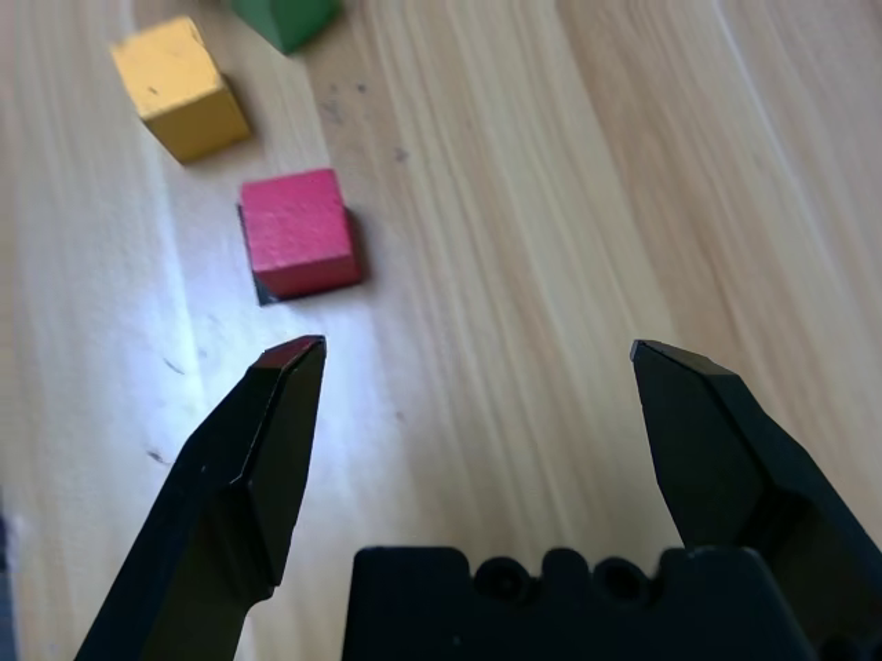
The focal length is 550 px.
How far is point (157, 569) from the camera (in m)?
0.066
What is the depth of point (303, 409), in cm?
11.0
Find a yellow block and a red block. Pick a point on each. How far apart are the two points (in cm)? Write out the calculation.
Yellow block: at (179, 86), depth ≈ 23.2 cm
Red block: at (296, 230), depth ≈ 21.9 cm
Gap in the image plane ≈ 8.5 cm
Depth gap = 23.2 - 21.9 = 1.3 cm
Straight-line distance = √(gap in the image plane² + depth gap²) = √(8.5² + 1.3²) = 8.6 cm
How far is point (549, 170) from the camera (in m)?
0.272
